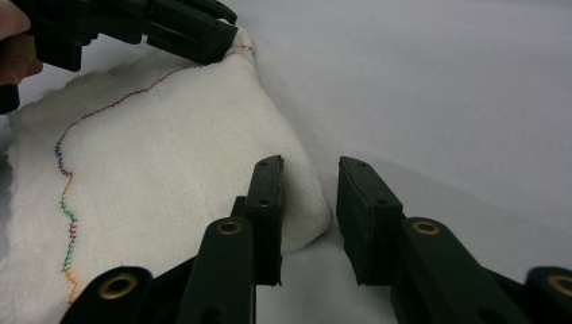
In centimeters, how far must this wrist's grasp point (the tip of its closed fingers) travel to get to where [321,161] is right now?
1.5

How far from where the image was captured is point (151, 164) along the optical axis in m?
0.12

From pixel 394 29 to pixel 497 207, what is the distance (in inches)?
3.77

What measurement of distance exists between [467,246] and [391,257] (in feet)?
0.14

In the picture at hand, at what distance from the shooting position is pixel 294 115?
5.45 inches

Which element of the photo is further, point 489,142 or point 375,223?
point 489,142

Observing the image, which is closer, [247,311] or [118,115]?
[247,311]

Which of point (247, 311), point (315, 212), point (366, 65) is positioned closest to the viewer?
point (247, 311)

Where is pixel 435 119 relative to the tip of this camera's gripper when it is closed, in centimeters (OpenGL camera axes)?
(5.2, 2.4, -0.6)

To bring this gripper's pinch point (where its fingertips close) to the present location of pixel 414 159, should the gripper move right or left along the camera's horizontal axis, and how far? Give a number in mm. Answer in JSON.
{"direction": "right", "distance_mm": 41}

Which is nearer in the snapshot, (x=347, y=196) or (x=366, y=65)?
(x=347, y=196)

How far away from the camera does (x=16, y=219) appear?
0.430ft

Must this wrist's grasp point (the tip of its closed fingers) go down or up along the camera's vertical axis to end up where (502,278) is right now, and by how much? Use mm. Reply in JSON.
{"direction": "down", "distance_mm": 17}

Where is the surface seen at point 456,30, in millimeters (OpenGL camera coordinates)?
(79, 61, -134)

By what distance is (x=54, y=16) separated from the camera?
0.11 m

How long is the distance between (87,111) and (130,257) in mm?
108

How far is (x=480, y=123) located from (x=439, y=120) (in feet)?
0.05

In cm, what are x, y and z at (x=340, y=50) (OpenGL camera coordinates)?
(2.8, 5.6, -14.9)

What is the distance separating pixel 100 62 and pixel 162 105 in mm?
111

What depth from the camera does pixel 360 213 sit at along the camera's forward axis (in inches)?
2.87

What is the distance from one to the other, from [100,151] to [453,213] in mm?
150

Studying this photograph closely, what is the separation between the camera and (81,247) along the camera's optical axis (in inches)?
4.07

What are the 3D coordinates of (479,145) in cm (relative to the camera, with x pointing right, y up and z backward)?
(7.2, 0.6, -10.9)

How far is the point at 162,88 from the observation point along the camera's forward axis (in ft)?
0.50

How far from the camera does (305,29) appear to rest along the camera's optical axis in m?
0.16

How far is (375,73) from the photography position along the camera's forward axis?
136 millimetres

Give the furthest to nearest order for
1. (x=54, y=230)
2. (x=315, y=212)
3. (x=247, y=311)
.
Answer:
1. (x=54, y=230)
2. (x=315, y=212)
3. (x=247, y=311)
